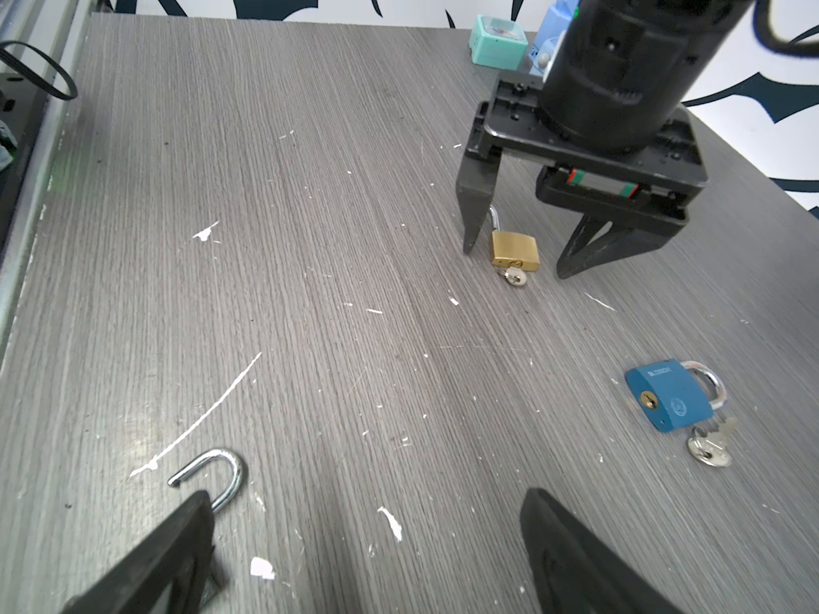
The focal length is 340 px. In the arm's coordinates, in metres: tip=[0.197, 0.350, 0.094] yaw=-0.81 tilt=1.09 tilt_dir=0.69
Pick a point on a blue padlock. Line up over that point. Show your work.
Blue padlock: pixel (674, 401)
Spot straight below the gripper: (344, 533)
Offset right in the image: about 0.198 m
Offset up in the image: about 0.063 m
Image right, in the arm's axes = (cos(yaw), sin(yaw)) = (cos(-0.81), sin(-0.81)) = (0.689, -0.724)
Image up, in the arm's axes = (-sin(yaw), cos(yaw)) = (0.724, 0.689)
Move = offset right * image right + offset up * image up = 0.198 * (0.689, -0.724) + 0.063 * (0.724, 0.689) = (0.182, -0.100) m
Target = tip + move = (0.197, 0.350) + (0.182, -0.100) = (0.379, 0.250) m
Distance to move = sqrt(0.182^2 + (-0.100)^2) = 0.208 m
Lined up before moving (within 0.02 m)? 0.208 >= 0.02, so no
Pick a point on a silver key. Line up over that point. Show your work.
Silver key: pixel (705, 444)
Spot straight below the gripper: (344, 533)
Offset right in the image: about 0.216 m
Offset up in the image: about 0.043 m
Image right, in the arm's axes = (cos(yaw), sin(yaw)) = (cos(-0.81), sin(-0.81)) = (0.689, -0.724)
Image up, in the arm's axes = (-sin(yaw), cos(yaw)) = (0.724, 0.689)
Move = offset right * image right + offset up * image up = 0.216 * (0.689, -0.724) + 0.043 * (0.724, 0.689) = (0.180, -0.127) m
Target = tip + move = (0.197, 0.350) + (0.180, -0.127) = (0.377, 0.223) m
Distance to move = sqrt(0.180^2 + (-0.127)^2) = 0.220 m
Lined up before moving (within 0.02 m)? 0.220 >= 0.02, so no
